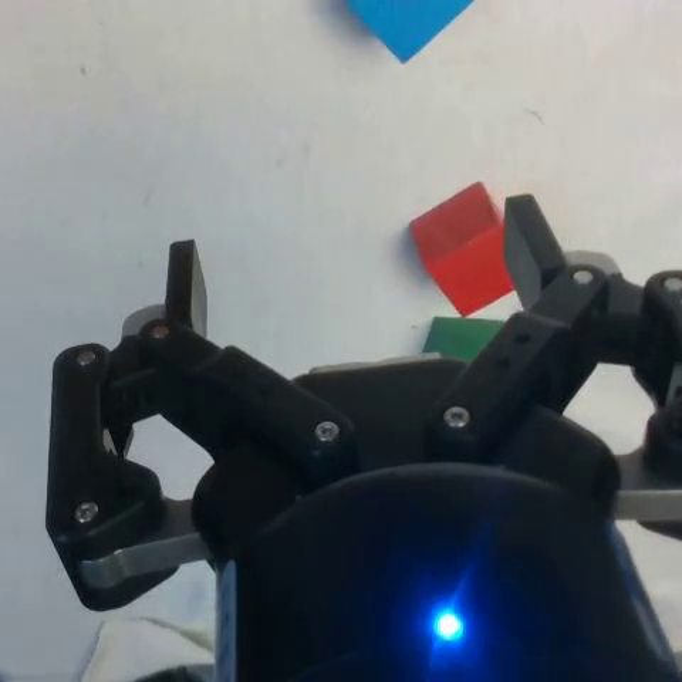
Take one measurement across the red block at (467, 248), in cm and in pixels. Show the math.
True size ≈ 6.7 cm
Endpoints: (440, 203), (498, 298)
Size in the image = √((498 - 440)² + (298 - 203)²) = 111 px
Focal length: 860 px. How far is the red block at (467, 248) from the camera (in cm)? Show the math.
Distance from the camera = focal length · true size / size in the image = 860 · 6.7 / 111 = 51.9 cm
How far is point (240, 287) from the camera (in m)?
0.569
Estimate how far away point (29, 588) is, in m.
0.784
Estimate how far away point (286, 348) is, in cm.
60.5
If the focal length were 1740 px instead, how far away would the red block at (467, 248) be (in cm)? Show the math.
Distance from the camera = focal length · true size / size in the image = 1740 · 6.7 / 111 = 105.0 cm
